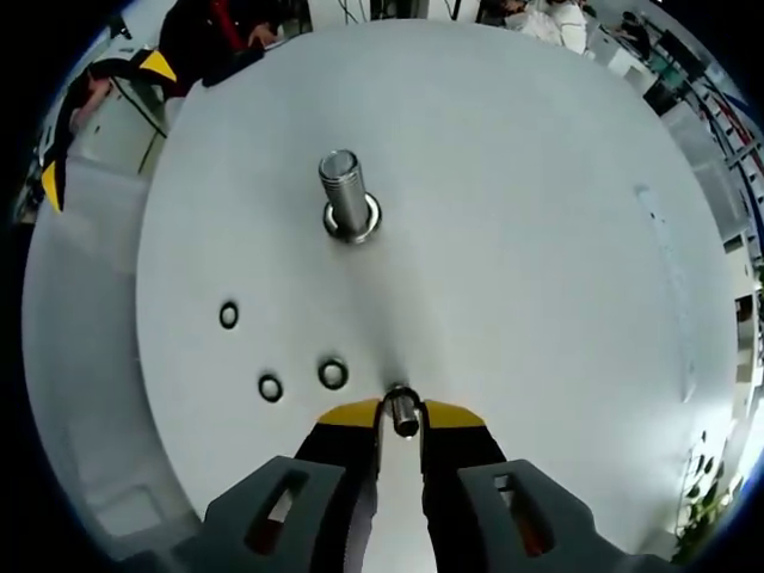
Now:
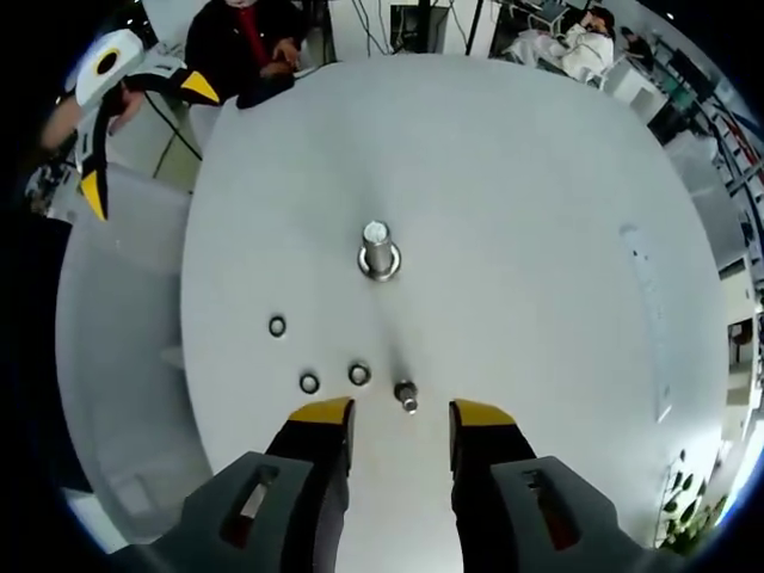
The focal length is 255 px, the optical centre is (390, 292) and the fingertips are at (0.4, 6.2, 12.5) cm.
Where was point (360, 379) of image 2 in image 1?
[334, 379]
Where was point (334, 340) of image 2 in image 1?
[301, 332]
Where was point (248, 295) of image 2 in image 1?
[200, 279]
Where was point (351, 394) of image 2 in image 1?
[327, 400]
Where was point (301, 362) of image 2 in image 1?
[259, 361]
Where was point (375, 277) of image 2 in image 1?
[348, 239]
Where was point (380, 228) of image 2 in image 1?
[345, 159]
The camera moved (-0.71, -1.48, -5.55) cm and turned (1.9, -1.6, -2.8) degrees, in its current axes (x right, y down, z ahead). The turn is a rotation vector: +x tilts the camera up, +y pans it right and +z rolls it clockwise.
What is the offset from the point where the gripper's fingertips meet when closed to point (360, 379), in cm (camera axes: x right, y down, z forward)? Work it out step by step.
In image 1: (334, 379)
Lens distortion: small
Corrected for the turn = (334, 379) rotated by (-1.9, 1.6, 2.8) degrees = (336, 385)
Shift in x = 336 - 360 = -24 px
Pixels from centre = 336 - 390 = -54 px
Depth = (focal length × move right - pixels from centre × move ahead) / shift = (255 × (-0.71) - (-54) × (-5.55)) / (-24) = (-181.05 - 299.7) / (-24) = -480.75 / (-24) = 20.0 cm
Right of the camera ≈ -2.5 cm
Down from the camera ≈ 7.1 cm
Offset = (right, down, depth) - fingertips = (-2.5, 7.1, 20.0) - (0.4, 6.2, 12.5) = (-2.9, 0.9, 7.5) cm
Between the fingers? no
